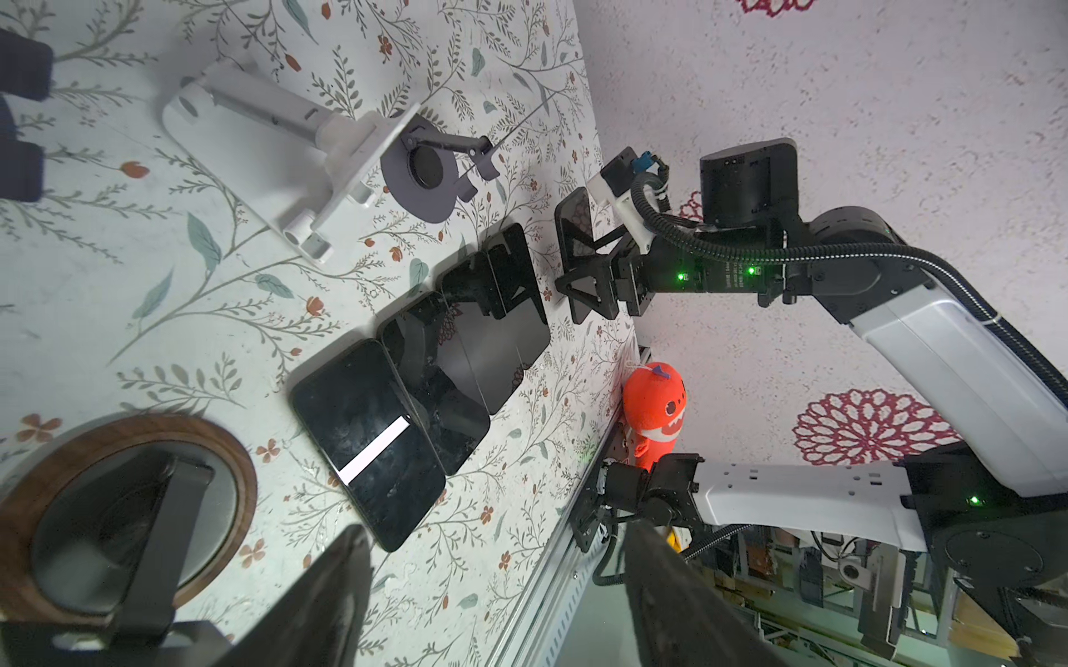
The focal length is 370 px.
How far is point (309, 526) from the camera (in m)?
0.246
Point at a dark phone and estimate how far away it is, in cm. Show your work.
Position in the image: (350, 401)
Opposite edges: (336, 472), (418, 420)
Size in the image = √((418 - 336)² + (472 - 420)²) = 97 px
Physical size ≈ 6.9 cm
Depth = focal length × physical size / size in the image = 370 × 6.9 / 97 = 26.3 cm
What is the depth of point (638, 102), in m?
0.609
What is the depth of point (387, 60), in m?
0.297
